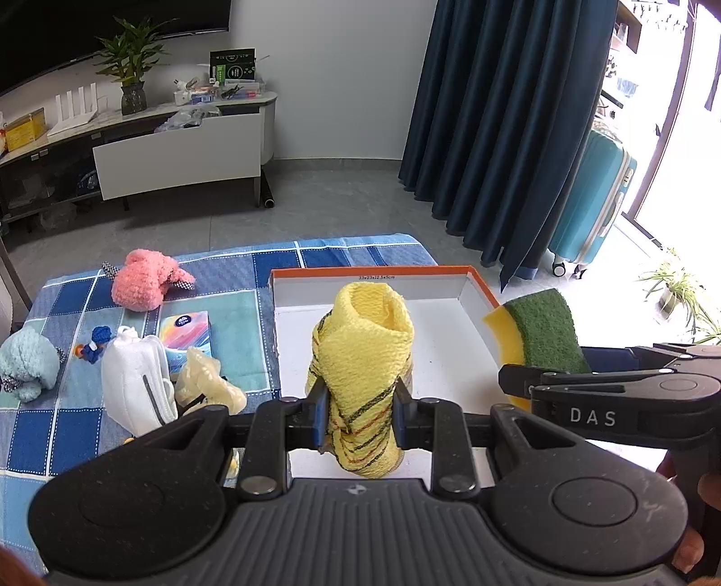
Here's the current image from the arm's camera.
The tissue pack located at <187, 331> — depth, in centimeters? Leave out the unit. 28.1
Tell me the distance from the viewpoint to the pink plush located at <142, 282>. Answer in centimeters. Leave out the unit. 28.5
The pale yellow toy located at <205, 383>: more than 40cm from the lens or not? No.
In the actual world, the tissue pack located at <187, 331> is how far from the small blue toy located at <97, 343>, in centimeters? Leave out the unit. 10.6
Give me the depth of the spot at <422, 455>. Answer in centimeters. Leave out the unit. 25.1
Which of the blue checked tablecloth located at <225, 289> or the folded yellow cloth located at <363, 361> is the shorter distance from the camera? folded yellow cloth
